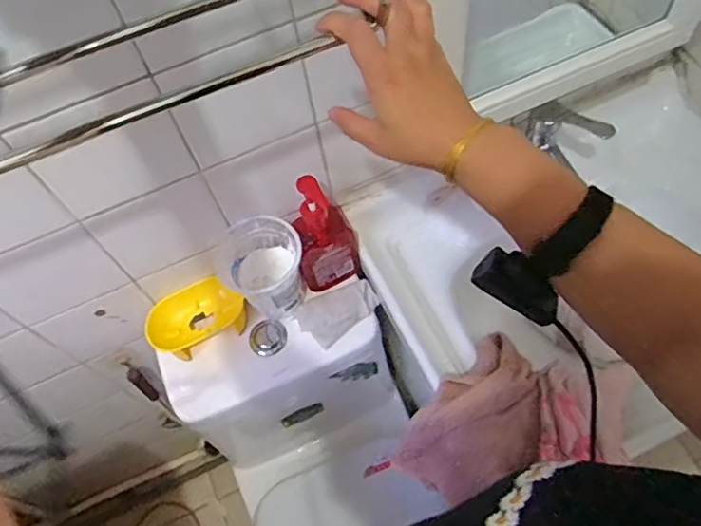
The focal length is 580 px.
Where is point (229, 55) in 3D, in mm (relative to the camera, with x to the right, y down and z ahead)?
(-124, -212, 593)

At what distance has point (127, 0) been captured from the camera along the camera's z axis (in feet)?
1.657

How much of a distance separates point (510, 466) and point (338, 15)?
555mm

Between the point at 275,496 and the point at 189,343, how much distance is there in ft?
1.187

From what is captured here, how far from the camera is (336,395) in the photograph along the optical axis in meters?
1.124

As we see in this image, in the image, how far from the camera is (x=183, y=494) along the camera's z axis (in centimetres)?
154.5

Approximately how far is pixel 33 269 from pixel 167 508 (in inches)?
40.74

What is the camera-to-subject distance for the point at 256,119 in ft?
2.242

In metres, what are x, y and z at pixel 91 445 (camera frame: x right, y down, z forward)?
(-0.663, 0.468, 1.486)

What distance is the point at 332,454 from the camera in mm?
1080

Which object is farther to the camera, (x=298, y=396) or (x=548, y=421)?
(x=298, y=396)

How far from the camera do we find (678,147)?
0.971 metres

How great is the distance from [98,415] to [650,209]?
1.358 meters

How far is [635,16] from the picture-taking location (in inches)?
39.80

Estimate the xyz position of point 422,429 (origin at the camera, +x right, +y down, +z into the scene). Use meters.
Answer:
(0.095, 0.222, 0.772)

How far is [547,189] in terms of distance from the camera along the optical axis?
423mm

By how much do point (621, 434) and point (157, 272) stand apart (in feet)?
2.213

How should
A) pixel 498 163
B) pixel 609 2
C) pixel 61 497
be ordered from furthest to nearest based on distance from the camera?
pixel 61 497 > pixel 609 2 > pixel 498 163

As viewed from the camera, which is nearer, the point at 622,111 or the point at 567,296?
the point at 567,296

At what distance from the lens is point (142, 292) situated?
0.867m

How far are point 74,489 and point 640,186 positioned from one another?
1462mm

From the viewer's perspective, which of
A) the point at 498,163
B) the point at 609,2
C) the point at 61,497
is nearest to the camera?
the point at 498,163

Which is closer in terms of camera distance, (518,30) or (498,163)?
(498,163)
